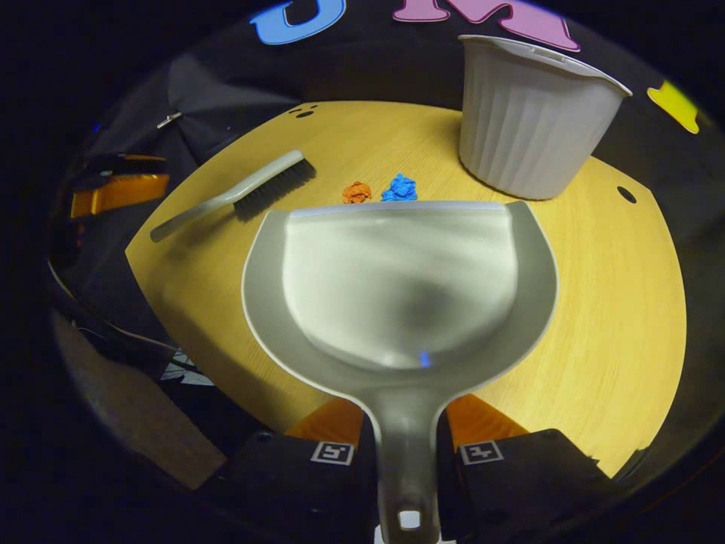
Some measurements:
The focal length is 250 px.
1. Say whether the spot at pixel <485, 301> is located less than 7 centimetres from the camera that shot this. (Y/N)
N
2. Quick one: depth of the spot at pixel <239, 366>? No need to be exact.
Close to 22 centimetres.
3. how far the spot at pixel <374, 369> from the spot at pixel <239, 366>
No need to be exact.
~16 centimetres
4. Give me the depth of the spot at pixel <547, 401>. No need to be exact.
It's about 14 centimetres away.
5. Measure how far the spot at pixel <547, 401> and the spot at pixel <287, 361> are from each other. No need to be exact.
Somewhere around 23 centimetres.
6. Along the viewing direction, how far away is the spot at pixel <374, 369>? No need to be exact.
15 centimetres from the camera.
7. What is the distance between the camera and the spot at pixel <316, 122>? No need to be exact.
Close to 52 centimetres.
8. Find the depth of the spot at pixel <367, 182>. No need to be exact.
Close to 33 centimetres.
